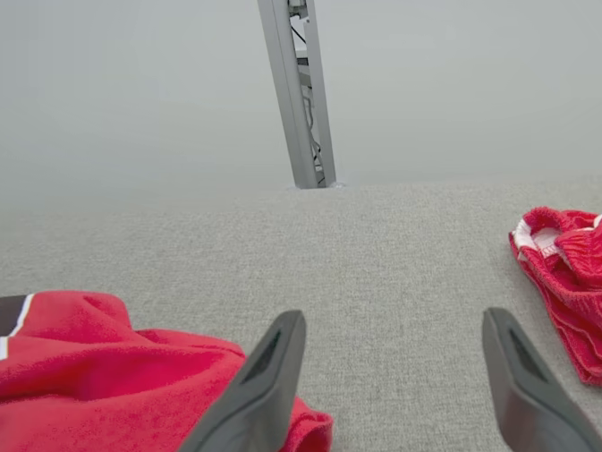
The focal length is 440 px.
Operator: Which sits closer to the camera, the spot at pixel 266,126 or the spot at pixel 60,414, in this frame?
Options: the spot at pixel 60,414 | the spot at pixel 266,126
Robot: the spot at pixel 60,414
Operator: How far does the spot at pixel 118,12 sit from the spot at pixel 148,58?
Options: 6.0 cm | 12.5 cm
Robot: 6.0 cm
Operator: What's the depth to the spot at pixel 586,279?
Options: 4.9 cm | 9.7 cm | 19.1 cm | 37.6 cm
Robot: 19.1 cm
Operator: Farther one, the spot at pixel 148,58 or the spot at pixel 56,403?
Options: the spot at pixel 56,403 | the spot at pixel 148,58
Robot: the spot at pixel 148,58
